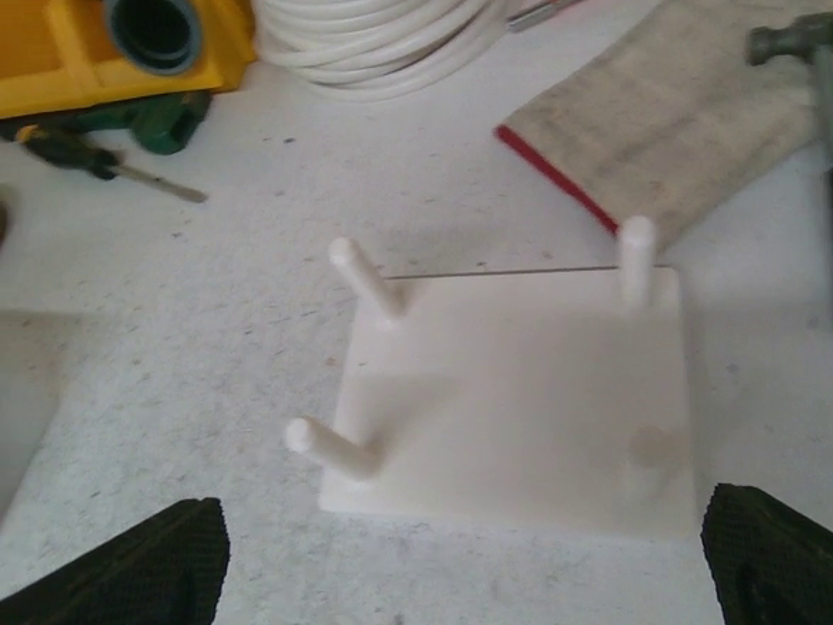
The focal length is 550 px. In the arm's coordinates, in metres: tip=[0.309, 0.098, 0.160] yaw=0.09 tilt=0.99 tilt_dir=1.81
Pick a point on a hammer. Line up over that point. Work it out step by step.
Hammer: at (811, 40)
Going straight down, the gripper lands at: (541, 585)
Gap right in the image ≈ 0.153 m
Gap up in the image ≈ 0.236 m
Image right, in the arm's axes = (cos(yaw), sin(yaw)) = (cos(0.09), sin(0.09)) = (0.996, 0.090)
Image up, in the arm's axes = (-sin(yaw), cos(yaw)) = (-0.090, 0.996)
Move = gap right * image right + gap up * image up = 0.153 * (0.996, 0.090) + 0.236 * (-0.090, 0.996) = (0.131, 0.249) m
Target = tip + move = (0.309, 0.098) + (0.131, 0.249) = (0.440, 0.347) m
Length of the move = sqrt(0.131^2 + 0.249^2) = 0.281 m
Lined up to begin with (within 0.02 m)? 0.281 >= 0.02, so no
